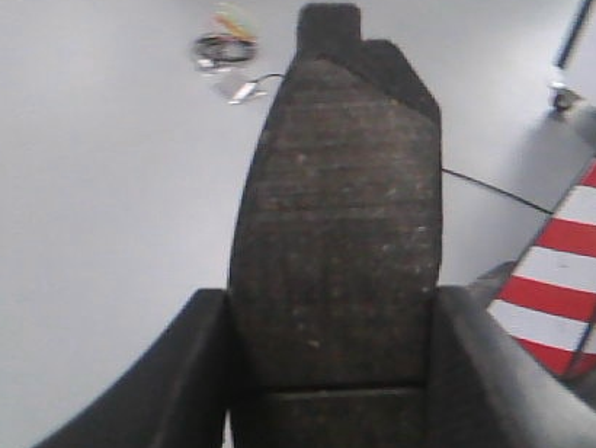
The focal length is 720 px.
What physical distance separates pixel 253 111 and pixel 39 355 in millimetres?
929

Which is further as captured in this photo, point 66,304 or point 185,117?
point 185,117

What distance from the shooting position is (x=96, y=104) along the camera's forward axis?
6.385ft

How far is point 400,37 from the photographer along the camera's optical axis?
2485 millimetres

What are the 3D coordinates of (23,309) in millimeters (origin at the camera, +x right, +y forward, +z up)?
(-521, 1422, -159)

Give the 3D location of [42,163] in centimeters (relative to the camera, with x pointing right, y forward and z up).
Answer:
(-60.8, 173.9, 14.6)

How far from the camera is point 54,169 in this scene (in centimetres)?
173.1

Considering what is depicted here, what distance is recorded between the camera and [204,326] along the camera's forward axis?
111mm

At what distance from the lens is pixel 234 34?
87.89 inches

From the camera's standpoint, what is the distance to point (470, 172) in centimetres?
193.6

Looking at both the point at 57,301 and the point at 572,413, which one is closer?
the point at 572,413

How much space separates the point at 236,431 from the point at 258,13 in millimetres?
2473

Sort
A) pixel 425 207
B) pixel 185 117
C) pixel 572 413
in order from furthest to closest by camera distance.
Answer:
pixel 185 117
pixel 425 207
pixel 572 413

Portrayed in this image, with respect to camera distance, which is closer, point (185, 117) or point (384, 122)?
point (384, 122)

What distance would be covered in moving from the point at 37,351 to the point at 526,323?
2.951ft

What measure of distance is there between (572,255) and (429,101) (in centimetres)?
120.2

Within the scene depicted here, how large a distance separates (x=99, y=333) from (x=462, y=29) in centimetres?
180.0

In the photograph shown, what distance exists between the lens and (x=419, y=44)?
245.4cm

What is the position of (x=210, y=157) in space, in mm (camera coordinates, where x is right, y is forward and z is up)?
(-226, 1834, 170)

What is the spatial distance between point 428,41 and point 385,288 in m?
2.50

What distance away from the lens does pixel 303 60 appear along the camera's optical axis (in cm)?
12.8

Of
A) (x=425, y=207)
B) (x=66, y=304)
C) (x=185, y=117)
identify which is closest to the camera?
(x=425, y=207)

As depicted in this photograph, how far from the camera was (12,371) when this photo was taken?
4.337 feet
